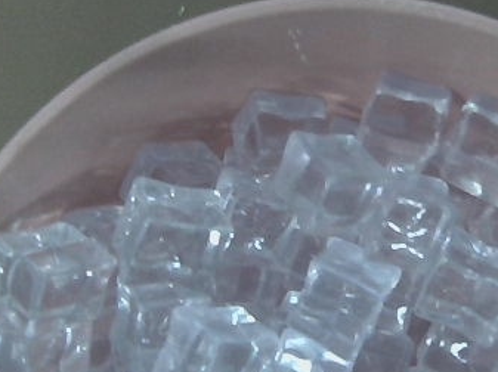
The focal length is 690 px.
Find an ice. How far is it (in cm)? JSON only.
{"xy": [404, 117], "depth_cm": 19.3}
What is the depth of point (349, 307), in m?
0.19
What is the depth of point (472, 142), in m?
0.19
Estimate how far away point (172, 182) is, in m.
0.19
